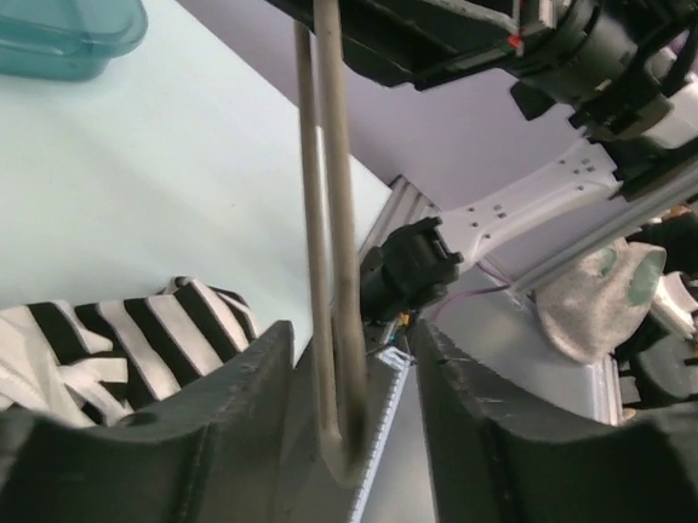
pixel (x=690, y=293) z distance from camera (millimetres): 1255
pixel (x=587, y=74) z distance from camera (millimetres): 240
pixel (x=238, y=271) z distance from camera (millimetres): 526
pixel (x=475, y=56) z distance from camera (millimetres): 174
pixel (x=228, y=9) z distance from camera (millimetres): 740
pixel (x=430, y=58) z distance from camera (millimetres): 180
